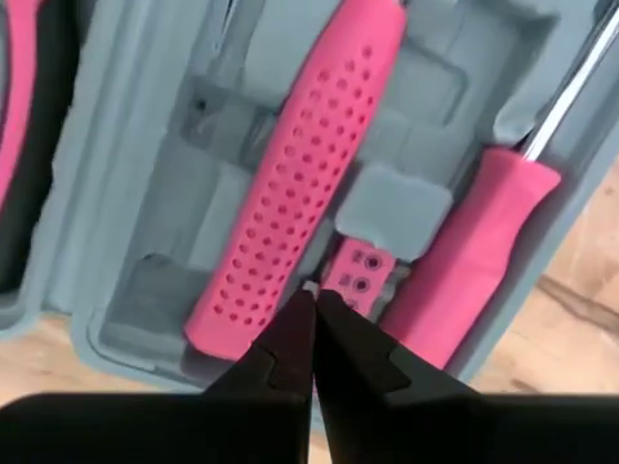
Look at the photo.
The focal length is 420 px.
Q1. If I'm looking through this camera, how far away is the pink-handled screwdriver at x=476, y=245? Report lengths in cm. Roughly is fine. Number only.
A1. 12

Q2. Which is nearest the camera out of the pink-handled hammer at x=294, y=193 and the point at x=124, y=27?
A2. point at x=124, y=27

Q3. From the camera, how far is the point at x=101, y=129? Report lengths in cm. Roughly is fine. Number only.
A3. 9

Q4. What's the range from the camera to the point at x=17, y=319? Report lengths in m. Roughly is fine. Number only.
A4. 0.10

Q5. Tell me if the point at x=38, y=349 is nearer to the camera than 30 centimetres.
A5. Yes.

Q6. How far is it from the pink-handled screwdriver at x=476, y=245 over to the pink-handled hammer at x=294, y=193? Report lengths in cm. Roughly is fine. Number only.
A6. 6

